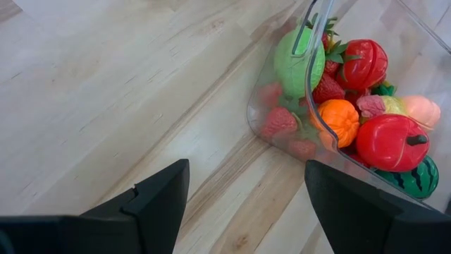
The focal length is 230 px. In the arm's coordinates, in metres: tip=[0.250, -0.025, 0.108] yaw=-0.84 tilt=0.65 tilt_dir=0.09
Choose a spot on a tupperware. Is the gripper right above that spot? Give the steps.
Tupperware: pixel (382, 21)
Spot straight below the gripper: (188, 167)
Gap right in the picture: about 0.279 m
Gap up in the picture: about 0.212 m
Picture right, in the arm's axes = (cos(yaw), sin(yaw)) = (cos(-0.84), sin(-0.84)) = (0.667, -0.745)
Picture up, in the arm's axes = (-sin(yaw), cos(yaw)) = (0.745, 0.667)
Move = gap right * picture right + gap up * picture up = 0.279 * (0.667, -0.745) + 0.212 * (0.745, 0.667) = (0.344, -0.066) m
Target = tip + move = (0.250, -0.025) + (0.344, -0.066) = (0.594, -0.091) m
Length of the move = sqrt(0.344^2 + (-0.066)^2) = 0.350 m
Lined up (within 0.02 m)? 0.350 >= 0.02, so no
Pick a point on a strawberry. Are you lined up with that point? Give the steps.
Strawberry: pixel (328, 91)
Spot straight below the gripper: (188, 167)
Gap right in the picture: about 0.133 m
Gap up in the picture: about 0.078 m
Picture right, in the arm's axes = (cos(yaw), sin(yaw)) = (cos(-0.84), sin(-0.84)) = (0.667, -0.745)
Picture up, in the arm's axes = (-sin(yaw), cos(yaw)) = (0.745, 0.667)
Move = gap right * picture right + gap up * picture up = 0.133 * (0.667, -0.745) + 0.078 * (0.745, 0.667) = (0.147, -0.047) m
Target = tip + move = (0.250, -0.025) + (0.147, -0.047) = (0.397, -0.072) m
Length of the move = sqrt(0.147^2 + (-0.047)^2) = 0.154 m
Lined up (within 0.02 m)? 0.154 >= 0.02, so no
